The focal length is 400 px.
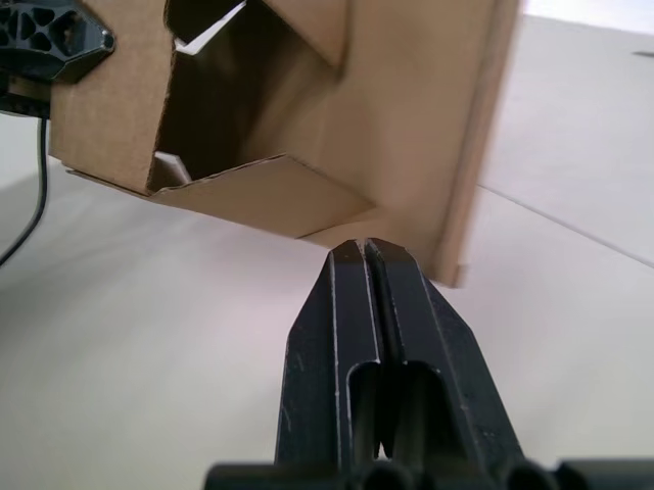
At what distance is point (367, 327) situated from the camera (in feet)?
0.21

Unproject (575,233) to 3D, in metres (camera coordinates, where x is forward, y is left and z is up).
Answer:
(0.270, -0.170, 0.006)

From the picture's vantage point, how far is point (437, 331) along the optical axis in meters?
0.06

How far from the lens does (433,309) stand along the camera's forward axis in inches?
2.69

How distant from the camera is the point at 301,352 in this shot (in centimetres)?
6.3

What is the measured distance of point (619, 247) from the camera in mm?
259

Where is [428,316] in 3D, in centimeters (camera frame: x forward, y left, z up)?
(6.6, -1.7, -1.2)

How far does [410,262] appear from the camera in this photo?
0.08 m

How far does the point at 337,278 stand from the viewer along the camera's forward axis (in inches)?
2.88

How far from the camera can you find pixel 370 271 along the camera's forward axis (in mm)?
78

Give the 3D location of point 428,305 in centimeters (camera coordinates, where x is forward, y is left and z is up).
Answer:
(6.8, -1.7, -1.1)

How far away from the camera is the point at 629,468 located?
0.06 meters
